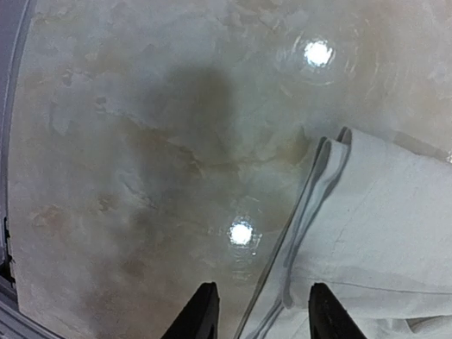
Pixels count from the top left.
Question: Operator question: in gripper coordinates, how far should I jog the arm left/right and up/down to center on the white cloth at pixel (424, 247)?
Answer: You'd move 4.0 in to the right and 1.6 in down.

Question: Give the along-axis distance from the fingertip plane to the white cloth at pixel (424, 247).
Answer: Approx. 2.2 in.

